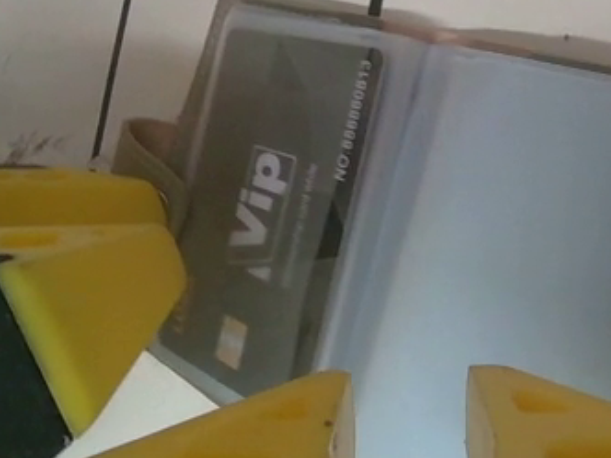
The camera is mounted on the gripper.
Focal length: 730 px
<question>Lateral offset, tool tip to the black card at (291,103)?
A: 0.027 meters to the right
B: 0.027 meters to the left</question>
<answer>B</answer>
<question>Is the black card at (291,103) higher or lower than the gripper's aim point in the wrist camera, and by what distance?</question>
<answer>0.002 meters up</answer>
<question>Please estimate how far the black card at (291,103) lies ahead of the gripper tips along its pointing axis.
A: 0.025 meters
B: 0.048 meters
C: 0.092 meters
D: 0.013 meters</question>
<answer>C</answer>
